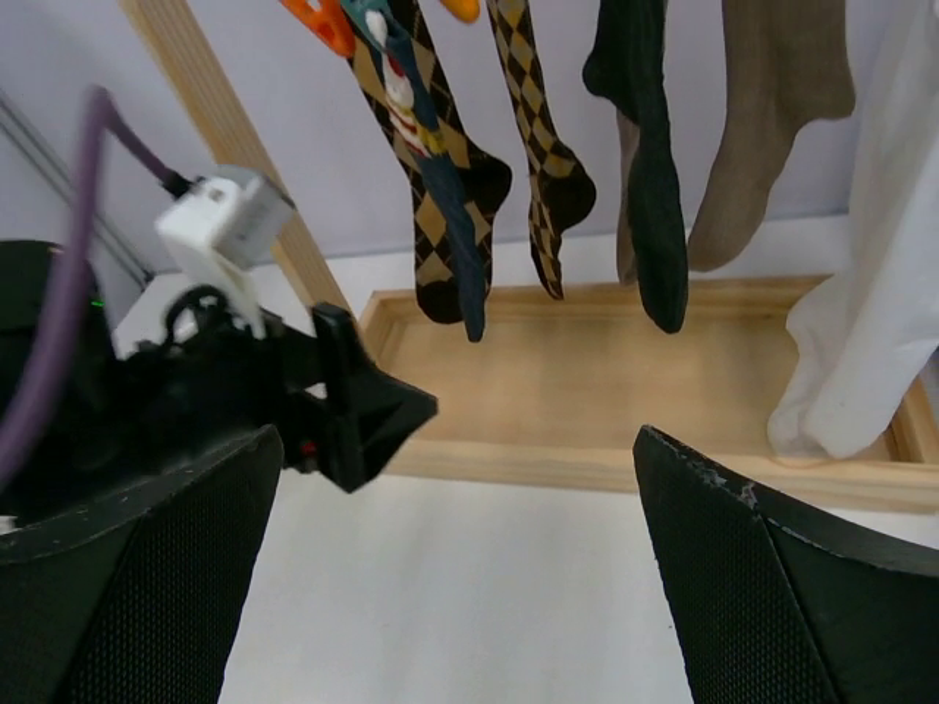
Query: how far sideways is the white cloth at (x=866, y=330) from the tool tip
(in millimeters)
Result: 243 mm to the right.
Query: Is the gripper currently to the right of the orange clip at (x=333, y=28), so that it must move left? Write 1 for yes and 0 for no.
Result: 1
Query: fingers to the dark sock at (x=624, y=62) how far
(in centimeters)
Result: 25.5 cm.
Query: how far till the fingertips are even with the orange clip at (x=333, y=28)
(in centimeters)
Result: 26.9 cm.
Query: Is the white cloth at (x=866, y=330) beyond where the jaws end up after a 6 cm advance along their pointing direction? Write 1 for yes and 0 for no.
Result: 1
